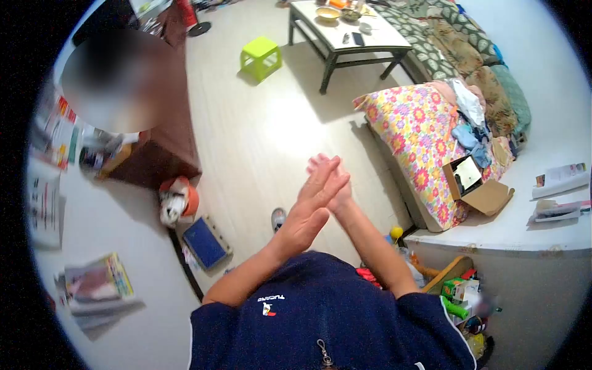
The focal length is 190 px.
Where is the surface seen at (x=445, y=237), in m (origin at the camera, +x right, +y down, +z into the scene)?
(0.838, 0.316, 0.997)

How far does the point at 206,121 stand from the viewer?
1338 millimetres

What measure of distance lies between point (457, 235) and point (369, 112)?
1.048m

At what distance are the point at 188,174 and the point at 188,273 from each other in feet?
2.667

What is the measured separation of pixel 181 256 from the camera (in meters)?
1.168

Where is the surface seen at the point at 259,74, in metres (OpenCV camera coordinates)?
(-0.514, -1.010, 1.397)

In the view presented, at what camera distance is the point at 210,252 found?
1.168 m

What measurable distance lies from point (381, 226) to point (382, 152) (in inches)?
24.82

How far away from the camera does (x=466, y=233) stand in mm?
825

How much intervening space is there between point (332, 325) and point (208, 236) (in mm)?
1268

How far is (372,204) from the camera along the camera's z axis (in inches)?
59.68

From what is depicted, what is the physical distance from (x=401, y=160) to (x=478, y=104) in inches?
57.23

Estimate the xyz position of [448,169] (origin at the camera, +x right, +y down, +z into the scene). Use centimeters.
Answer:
(91.7, -13.4, 109.3)

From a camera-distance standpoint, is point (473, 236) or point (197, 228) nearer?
point (473, 236)

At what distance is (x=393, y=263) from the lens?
32.7 cm

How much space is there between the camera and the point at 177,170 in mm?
1065

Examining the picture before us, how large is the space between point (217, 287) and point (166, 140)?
4.606 feet

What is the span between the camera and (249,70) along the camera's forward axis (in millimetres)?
1361

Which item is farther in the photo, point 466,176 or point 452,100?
point 452,100

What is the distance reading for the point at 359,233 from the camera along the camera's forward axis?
37.1cm

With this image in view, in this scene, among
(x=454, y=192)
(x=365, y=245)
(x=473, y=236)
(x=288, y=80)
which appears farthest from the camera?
(x=288, y=80)

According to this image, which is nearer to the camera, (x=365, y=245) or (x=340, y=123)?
(x=365, y=245)

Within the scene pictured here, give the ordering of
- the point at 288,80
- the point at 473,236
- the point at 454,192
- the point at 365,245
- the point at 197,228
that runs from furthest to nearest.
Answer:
the point at 288,80, the point at 197,228, the point at 454,192, the point at 473,236, the point at 365,245
